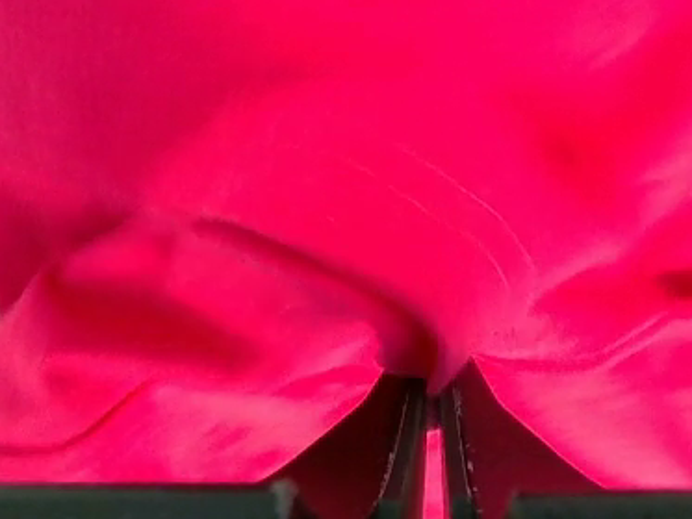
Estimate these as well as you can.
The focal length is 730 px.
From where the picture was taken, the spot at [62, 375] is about 16.4 cm away.
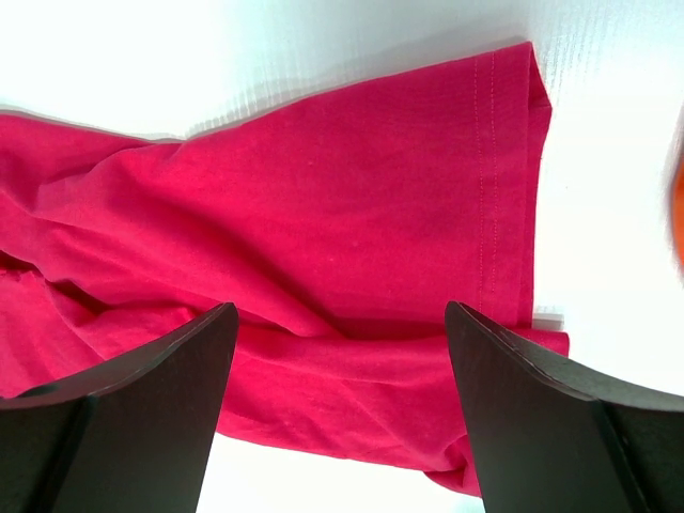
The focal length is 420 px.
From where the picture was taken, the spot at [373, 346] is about 25.4 cm away.
